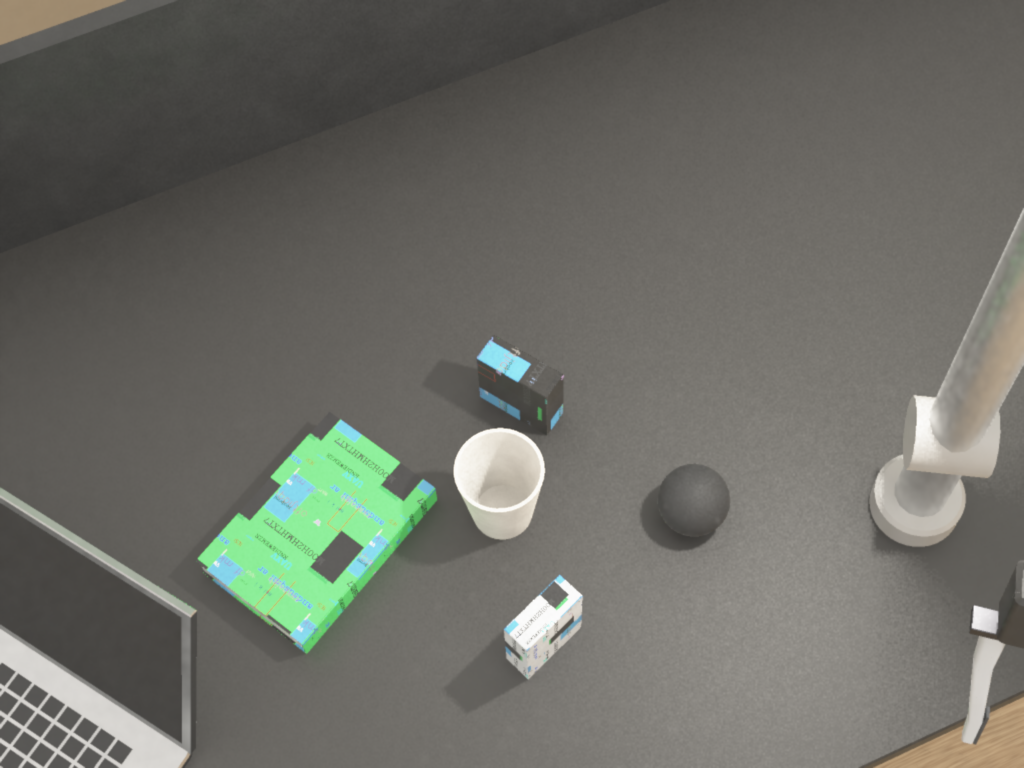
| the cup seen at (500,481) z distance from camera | 1.54m |
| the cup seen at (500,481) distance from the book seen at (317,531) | 0.18m |
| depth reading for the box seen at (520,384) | 1.51m |
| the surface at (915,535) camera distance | 1.49m |
